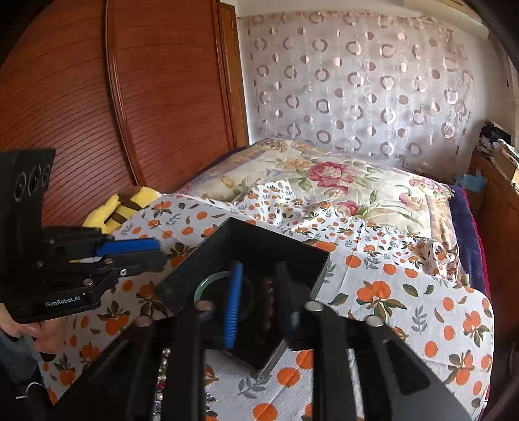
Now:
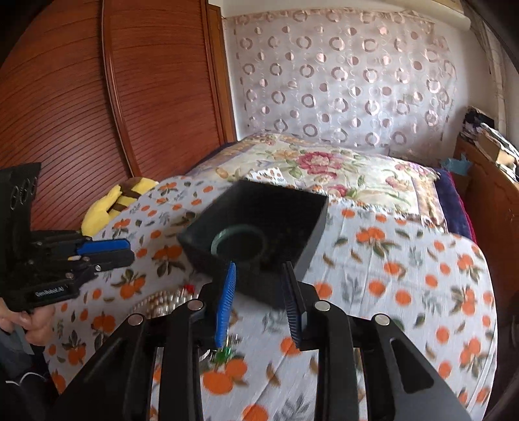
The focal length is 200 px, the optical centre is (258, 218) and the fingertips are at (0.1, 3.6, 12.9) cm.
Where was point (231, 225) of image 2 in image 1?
[218, 271]
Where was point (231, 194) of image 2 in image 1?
[218, 237]
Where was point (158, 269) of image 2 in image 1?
[141, 308]
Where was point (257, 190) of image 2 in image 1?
[250, 232]
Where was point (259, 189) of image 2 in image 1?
[251, 232]
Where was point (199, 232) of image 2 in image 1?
[180, 280]
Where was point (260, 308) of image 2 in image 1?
[239, 371]
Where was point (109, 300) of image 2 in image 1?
[95, 331]
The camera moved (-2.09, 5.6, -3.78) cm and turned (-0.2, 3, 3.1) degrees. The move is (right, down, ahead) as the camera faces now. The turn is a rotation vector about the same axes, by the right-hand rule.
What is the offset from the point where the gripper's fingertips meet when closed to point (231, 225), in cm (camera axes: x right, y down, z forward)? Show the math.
Same point in image 1: (218, 271)
Lens distortion: small
With the camera's turn undone = (218, 271) rotated by (0.2, -3, -3.1) degrees = (210, 273)
Parallax in y = 273 − 225 = 48 px
Pixels from centre = 273 − 218 = 55 px
Depth = (focal length × move down − pixels from centre × move ahead) / parallax = (200 × 5.6 − 55 × (-3.78)) / 48 = (1120 − (-207.9)) / 48 = 1327.9 / 48 = 27.7 cm
Right of the camera = (x − centre x) × depth / focal length = (231 − 258) × 27.7 / 200 = -3.7 cm
Down from the camera = (y − centre y) × depth / focal length = (225 − 218) × 27.7 / 200 = 1.0 cm
From the fingertips = (right, down, depth) − fingertips = (-3.7, 1.0, 27.7) − (0.1, 3.6, 12.9) = (-3.8, -2.6, 14.8) cm
Is that point where the fingertips would close? no
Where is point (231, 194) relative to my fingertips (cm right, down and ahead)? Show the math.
Same point in image 1: (218, 237)
Lens distortion: small
With the camera's turn undone = (218, 237) rotated by (0.2, -3, -3.1) degrees = (208, 239)
Parallax in y = 239 − 194 = 45 px
Pixels from centre = 239 − 218 = 21 px
Depth = (focal length × move down − pixels from centre × move ahead) / parallax = (200 × 5.6 − 21 × (-3.78)) / 45 = (1120 − (-79.38)) / 45 = 1199.38 / 45 = 26.7 cm
Right of the camera = (x − centre x) × depth / focal length = (231 − 258) × 26.7 / 200 = -3.6 cm
Down from the camera = (y − centre y) × depth / focal length = (194 − 218) × 26.7 / 200 = -3.2 cm
From the fingertips = (right, down, depth) − fingertips = (-3.6, -3.2, 26.7) − (0.1, 3.6, 12.9) = (-3.7, -6.8, 13.8) cm
Is that point where the fingertips would close? no
